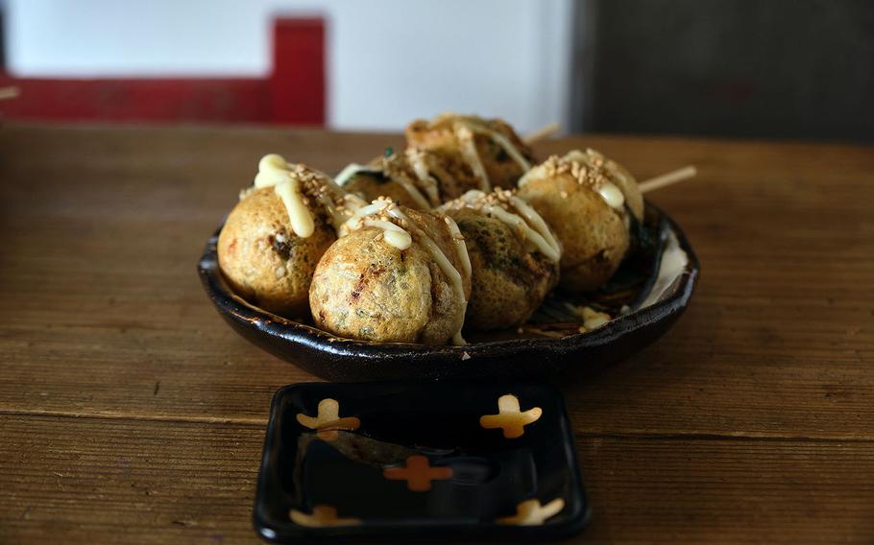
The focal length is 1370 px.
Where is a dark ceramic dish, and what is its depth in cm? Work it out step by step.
Location: (486, 346)
Edge pixels: (236, 331), (686, 304)
Size in pixels = √((686 - 236)² + (331 - 304)²) = 451 px
Physical size ≈ 13.2 cm
Distance from the camera = focal length · physical size / size in pixels = 1370 · 13.2 / 451 = 40.1 cm
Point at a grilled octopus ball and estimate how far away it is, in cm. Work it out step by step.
Location: (390, 286)
Edge pixels: (309, 294), (469, 282)
Size in pixels = √((469 - 309)² + (294 - 282)²) = 160 px
Physical size ≈ 4.6 cm
Distance from the camera = focal length · physical size / size in pixels = 1370 · 4.6 / 160 = 39.4 cm
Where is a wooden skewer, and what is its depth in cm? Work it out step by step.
Location: (667, 178)
Edge pixels: (639, 188), (696, 170)
Size in pixels = √((696 - 639)² + (188 - 170)²) = 60 px
Physical size ≈ 2.2 cm
Distance from the camera = focal length · physical size / size in pixels = 1370 · 2.2 / 60 = 50.2 cm
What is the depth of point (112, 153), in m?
0.64
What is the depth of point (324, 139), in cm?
66.6
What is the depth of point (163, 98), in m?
0.72
